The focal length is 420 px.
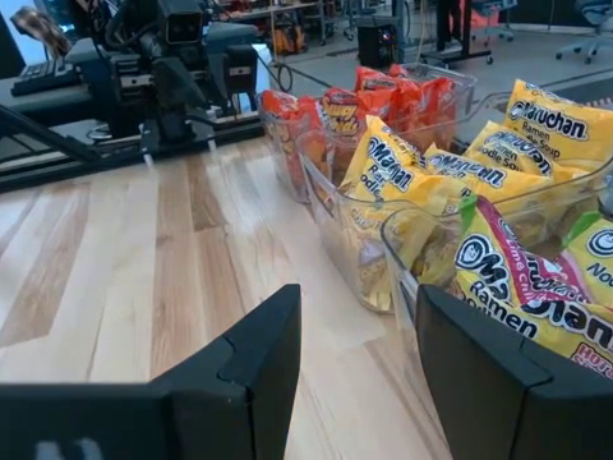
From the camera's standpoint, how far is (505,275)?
224 mm

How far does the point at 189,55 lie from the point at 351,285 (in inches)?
15.25

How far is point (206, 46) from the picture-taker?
1.805ft

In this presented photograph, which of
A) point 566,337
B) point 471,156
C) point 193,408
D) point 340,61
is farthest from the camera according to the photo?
point 340,61

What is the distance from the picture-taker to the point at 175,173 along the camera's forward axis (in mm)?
598

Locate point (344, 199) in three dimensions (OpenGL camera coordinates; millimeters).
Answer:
(30, 23, -323)

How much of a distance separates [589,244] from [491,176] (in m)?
0.097

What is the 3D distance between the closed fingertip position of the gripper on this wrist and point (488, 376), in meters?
0.045

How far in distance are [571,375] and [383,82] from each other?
518mm

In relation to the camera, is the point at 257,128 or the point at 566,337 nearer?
the point at 566,337

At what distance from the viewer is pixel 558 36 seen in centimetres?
428.7

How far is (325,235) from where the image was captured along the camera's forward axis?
396mm

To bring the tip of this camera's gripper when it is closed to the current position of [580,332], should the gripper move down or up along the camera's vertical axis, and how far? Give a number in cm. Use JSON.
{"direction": "down", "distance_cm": 3.2}

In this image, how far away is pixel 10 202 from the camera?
0.583 m

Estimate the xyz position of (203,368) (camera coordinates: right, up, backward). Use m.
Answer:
(-0.016, -0.021, -0.063)

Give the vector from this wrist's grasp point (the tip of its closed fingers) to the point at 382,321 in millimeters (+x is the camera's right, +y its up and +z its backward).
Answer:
(44, -50, -202)

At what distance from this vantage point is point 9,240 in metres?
0.485

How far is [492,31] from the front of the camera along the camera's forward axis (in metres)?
4.445

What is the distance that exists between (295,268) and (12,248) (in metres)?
0.334

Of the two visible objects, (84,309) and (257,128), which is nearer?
(84,309)

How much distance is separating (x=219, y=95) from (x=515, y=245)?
46.7 cm

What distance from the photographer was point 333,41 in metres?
5.079

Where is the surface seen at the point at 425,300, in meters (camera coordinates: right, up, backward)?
(0.028, -0.016, -0.094)

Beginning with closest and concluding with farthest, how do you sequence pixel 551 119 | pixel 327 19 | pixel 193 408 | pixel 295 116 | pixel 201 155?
1. pixel 193 408
2. pixel 551 119
3. pixel 295 116
4. pixel 201 155
5. pixel 327 19

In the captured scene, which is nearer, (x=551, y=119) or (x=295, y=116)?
(x=551, y=119)

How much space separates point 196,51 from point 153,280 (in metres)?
0.321

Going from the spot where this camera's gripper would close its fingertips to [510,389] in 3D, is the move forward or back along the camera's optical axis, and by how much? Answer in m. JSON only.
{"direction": "back", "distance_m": 0.048}
